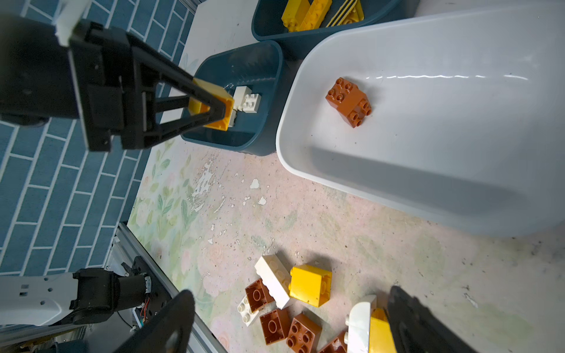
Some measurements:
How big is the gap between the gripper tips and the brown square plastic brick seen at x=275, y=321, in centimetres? Approximately 19.9 cm.
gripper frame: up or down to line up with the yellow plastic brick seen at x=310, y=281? You'd move down.
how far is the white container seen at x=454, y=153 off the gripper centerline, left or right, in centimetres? That's 17.2 cm right.
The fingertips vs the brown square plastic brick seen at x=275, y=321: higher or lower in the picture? In the picture, the fingertips appear higher than the brown square plastic brick seen at x=275, y=321.
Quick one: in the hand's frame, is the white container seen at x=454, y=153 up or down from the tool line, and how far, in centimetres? It's 2.3 cm up in the gripper's frame.
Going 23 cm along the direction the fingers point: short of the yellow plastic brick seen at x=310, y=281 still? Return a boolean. false
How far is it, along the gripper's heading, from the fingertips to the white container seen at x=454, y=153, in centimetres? Still 13.0 cm.
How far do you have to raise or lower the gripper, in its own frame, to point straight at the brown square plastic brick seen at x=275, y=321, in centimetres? Move the gripper 17.5 cm down.
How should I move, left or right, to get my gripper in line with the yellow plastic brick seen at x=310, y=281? From what I can see, right.
